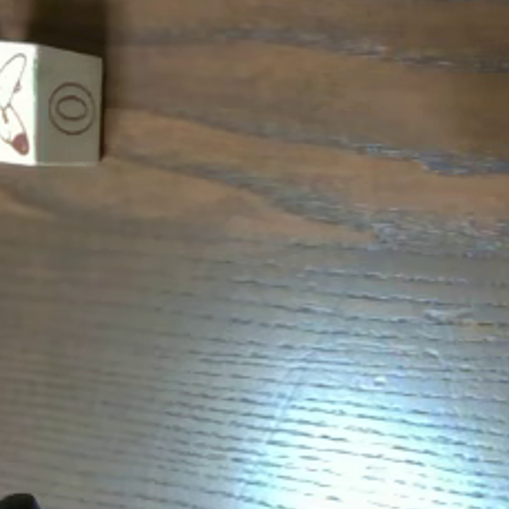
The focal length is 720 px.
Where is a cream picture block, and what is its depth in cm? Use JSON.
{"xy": [21, 85], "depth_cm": 17.9}
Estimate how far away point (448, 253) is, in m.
0.190
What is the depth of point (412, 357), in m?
0.198
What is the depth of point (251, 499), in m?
0.218
